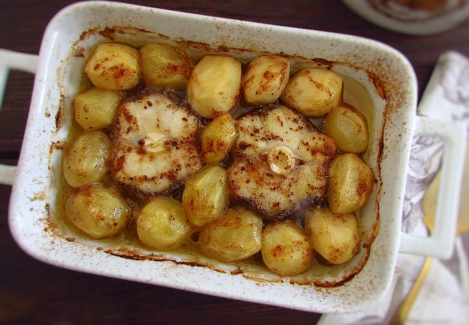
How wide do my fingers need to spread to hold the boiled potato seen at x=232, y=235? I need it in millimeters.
39 mm.
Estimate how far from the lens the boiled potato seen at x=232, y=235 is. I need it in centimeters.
46.3 cm.
